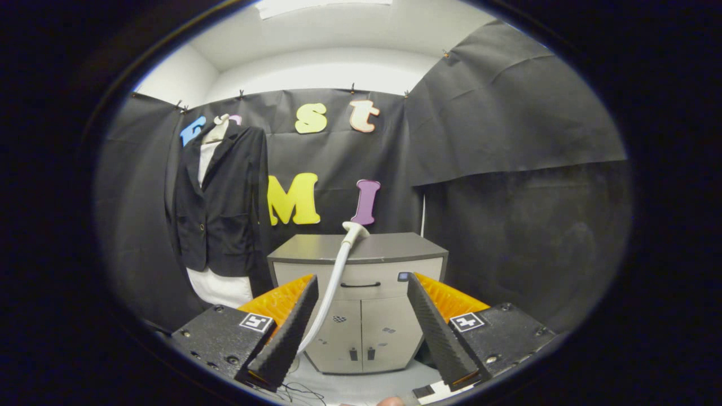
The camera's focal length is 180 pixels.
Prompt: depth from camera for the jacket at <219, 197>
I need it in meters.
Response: The jacket at <219, 197> sits about 0.470 meters away.

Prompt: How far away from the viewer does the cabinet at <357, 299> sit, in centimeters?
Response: Roughly 48.1 centimeters.

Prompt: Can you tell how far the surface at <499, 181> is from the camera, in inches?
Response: It's about 18.9 inches away.

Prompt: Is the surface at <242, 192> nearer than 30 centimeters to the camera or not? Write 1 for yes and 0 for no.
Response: 0

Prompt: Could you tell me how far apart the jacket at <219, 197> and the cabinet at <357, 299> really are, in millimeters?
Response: About 594 millimeters.

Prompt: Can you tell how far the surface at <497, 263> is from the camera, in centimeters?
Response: It's 47.5 centimeters away.

